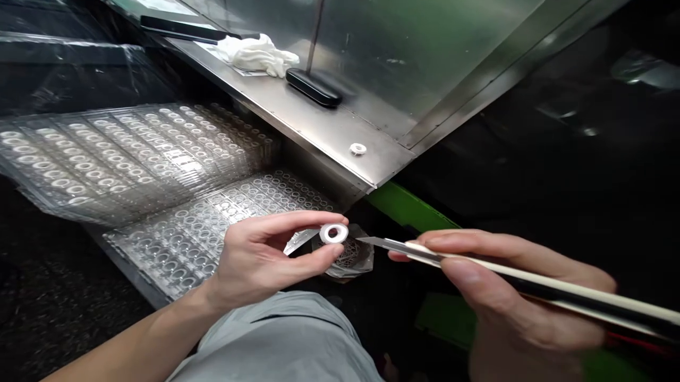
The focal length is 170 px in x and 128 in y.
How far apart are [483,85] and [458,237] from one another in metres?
0.25

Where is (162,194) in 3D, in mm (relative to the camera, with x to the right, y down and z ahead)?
(-422, 6, 400)

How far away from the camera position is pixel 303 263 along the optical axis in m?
0.13

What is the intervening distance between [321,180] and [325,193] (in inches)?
2.61

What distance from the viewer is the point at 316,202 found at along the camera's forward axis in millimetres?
605

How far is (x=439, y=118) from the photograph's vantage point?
0.817 feet

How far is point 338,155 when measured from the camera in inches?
9.67

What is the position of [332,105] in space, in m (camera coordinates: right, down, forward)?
(-0.009, -0.222, 0.321)

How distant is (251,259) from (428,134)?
1.050 ft

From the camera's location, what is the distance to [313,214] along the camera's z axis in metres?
0.14

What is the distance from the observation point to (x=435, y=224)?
56.8 cm

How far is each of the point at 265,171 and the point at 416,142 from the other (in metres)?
0.51

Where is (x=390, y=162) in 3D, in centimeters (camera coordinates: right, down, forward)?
(8.8, -6.5, 27.6)

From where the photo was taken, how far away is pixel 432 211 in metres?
0.54

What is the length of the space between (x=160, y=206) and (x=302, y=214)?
1.742ft

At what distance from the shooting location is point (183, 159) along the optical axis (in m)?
0.42

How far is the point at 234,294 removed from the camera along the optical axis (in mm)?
122

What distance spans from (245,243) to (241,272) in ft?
0.09
